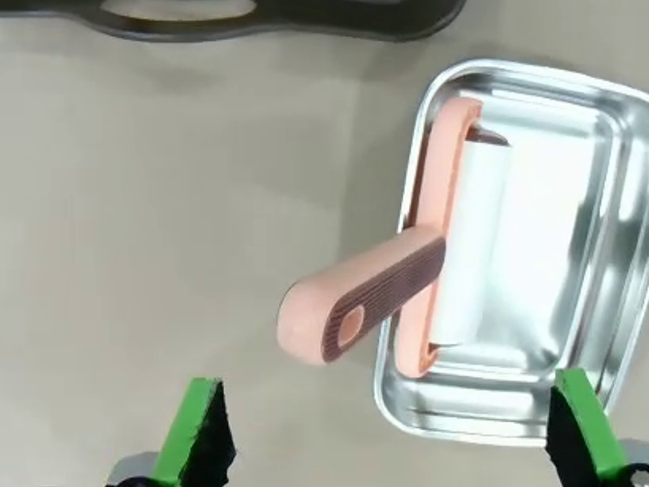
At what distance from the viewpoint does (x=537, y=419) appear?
11.46 inches

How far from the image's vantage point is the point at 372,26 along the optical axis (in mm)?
259

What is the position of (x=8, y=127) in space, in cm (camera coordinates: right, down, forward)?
(-19.4, -6.9, 31.2)

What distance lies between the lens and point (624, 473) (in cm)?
9.3

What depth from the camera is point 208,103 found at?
0.981 feet

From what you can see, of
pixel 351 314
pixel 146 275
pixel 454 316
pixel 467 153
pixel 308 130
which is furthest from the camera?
pixel 146 275

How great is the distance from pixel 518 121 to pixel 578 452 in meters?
0.215

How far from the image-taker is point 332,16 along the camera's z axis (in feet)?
0.864

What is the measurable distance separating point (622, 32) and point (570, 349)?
0.184 metres

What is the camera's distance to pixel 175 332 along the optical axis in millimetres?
336

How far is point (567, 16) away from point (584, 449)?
0.801 ft

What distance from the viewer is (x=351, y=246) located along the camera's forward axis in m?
0.313

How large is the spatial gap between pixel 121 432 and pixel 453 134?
0.287m

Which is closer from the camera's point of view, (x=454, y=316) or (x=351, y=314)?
(x=351, y=314)

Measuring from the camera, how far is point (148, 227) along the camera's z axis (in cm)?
32.0

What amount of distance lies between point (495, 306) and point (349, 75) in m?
0.151

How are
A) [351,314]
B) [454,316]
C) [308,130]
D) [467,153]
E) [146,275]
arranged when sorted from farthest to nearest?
[146,275] > [308,130] > [454,316] > [467,153] > [351,314]

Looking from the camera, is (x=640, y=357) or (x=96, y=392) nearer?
(x=640, y=357)

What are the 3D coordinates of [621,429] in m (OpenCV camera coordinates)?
(0.193, 0.125, 0.332)

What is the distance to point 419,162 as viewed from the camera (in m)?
0.251

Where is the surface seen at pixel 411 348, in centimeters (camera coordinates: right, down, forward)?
(4.1, 5.0, 26.6)

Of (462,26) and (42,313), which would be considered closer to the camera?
(462,26)

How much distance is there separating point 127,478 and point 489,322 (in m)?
0.251
